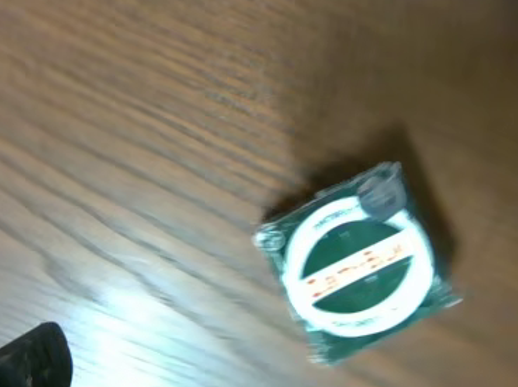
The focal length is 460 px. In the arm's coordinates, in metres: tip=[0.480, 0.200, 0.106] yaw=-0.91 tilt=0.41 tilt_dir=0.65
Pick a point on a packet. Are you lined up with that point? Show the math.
Packet: pixel (358, 262)
Spot straight below the gripper: (290, 274)
Gap right in the image ≈ 0.026 m
Gap up in the image ≈ 0.005 m
Image right, in the arm's axes = (cos(yaw), sin(yaw)) = (cos(-0.91), sin(-0.91)) = (0.614, -0.790)
Image up, in the arm's axes = (-sin(yaw), cos(yaw)) = (0.790, 0.614)
Move = gap right · image right + gap up · image up = 0.026 · (0.614, -0.790) + 0.005 · (0.790, 0.614) = (0.020, -0.017) m
Target = tip + move = (0.480, 0.200) + (0.020, -0.017) = (0.500, 0.183) m
Distance to move = √(0.020² + (-0.017)²) = 0.026 m
Lined up (within 0.02 m)? 0.026 ≥ 0.02, so no
